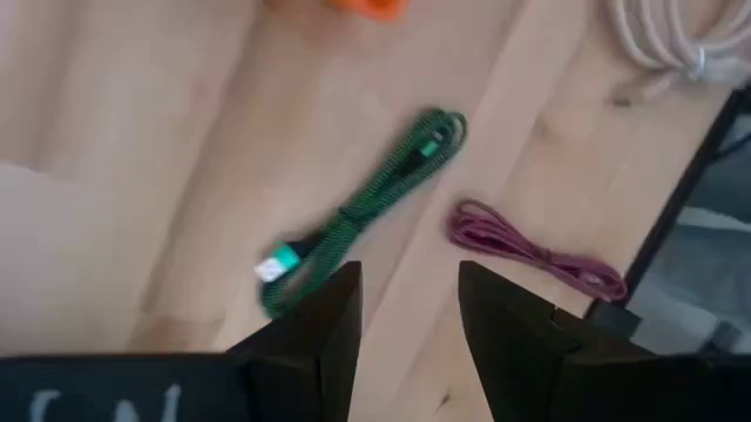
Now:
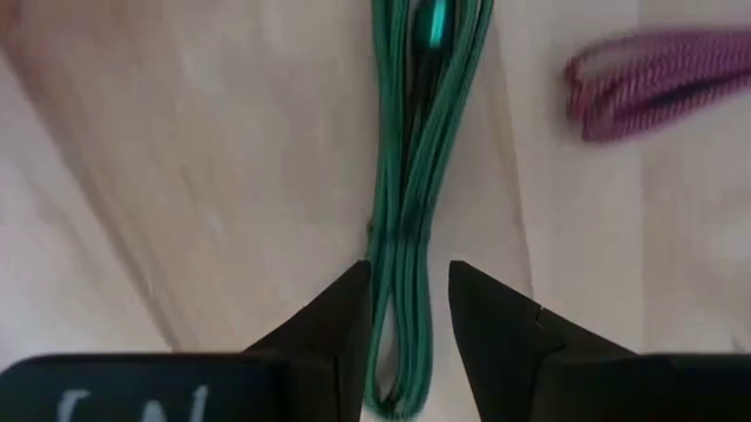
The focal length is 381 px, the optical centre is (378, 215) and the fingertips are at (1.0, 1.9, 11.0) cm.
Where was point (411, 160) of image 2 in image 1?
[381, 194]
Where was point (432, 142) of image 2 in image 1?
[400, 189]
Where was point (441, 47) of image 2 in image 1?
[427, 157]
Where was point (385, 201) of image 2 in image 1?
[357, 204]
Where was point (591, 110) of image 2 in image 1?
[459, 225]
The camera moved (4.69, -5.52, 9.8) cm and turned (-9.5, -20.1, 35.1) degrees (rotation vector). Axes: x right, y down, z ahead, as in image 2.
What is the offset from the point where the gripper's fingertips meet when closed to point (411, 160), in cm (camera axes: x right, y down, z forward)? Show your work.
In image 1: (381, 194)
Lens distortion: small
Without the rotation = (381, 194) rotated by (9.5, 20.1, -35.1) degrees = (480, 90)
Disparity in y = 90 - 160 = -70 px
Pixels from centre = 90 - 215 = -125 px
Depth = (focal length * move down - pixels from centre * move ahead) / disparity = (381 * (-5.52) - (-125) * 9.8) / (-70) = (-2103.12 - (-1225)) / (-70) = -878.12 / (-70) = 12.5 cm
Right of the camera = (x - centre x) * depth / focal length = (411 - 378) * 12.5 / 381 = 1.1 cm
Down from the camera = (y - centre y) * depth / focal length = (160 - 215) * 12.5 / 381 = -1.8 cm
Offset = (right, down, depth) - fingertips = (1.1, -1.8, 12.5) - (1.0, 1.9, 11.0) = (0.1, -3.7, 1.5) cm
Between the fingers? no
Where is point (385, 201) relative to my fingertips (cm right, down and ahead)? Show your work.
In image 1: (357, 204)
Lens distortion: small
Without the rotation = (357, 204) rotated by (9.5, 20.1, -35.1) degrees = (464, 115)
Disparity in y = 115 - 201 = -86 px
Pixels from centre = 115 - 215 = -100 px
Depth = (focal length * move down - pixels from centre * move ahead) / disparity = (381 * (-5.52) - (-100) * 9.8) / (-86) = (-2103.12 - (-980)) / (-86) = -1123.12 / (-86) = 13.1 cm
Right of the camera = (x - centre x) * depth / focal length = (385 - 378) * 13.1 / 381 = 0.2 cm
Down from the camera = (y - centre y) * depth / focal length = (201 - 215) * 13.1 / 381 = -0.5 cm
Offset = (right, down, depth) - fingertips = (0.2, -0.5, 13.1) - (1.0, 1.9, 11.0) = (-0.8, -2.4, 2.1) cm
Between the fingers? no
